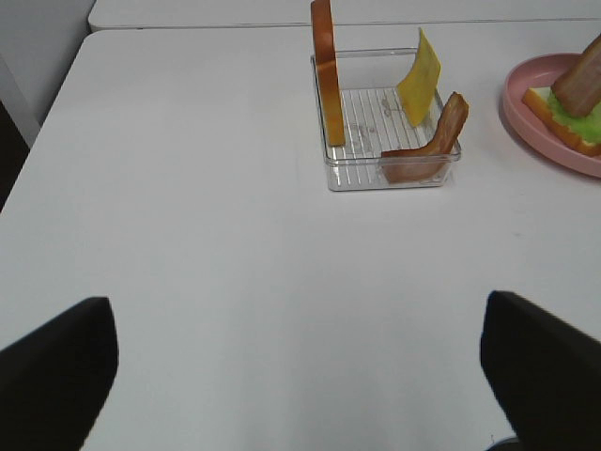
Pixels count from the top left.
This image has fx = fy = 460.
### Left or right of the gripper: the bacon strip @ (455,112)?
Right

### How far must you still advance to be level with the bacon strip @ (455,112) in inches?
Approx. 14.0 in

